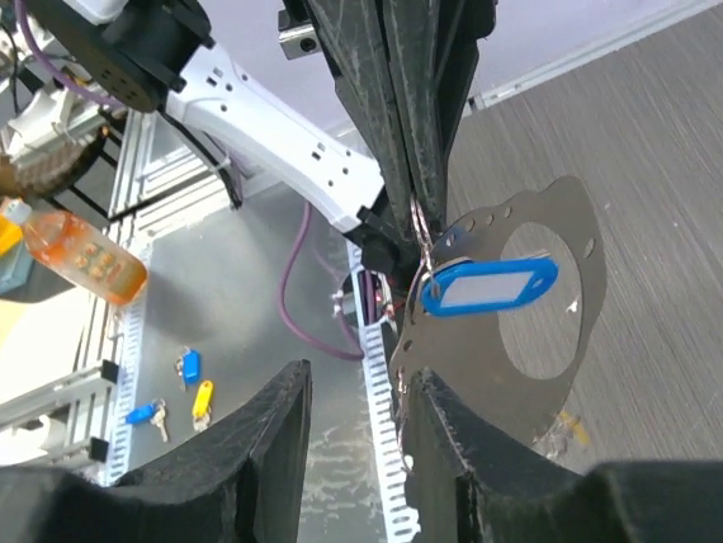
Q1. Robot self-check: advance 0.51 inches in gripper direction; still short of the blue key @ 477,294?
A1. yes

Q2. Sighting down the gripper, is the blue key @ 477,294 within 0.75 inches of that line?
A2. no

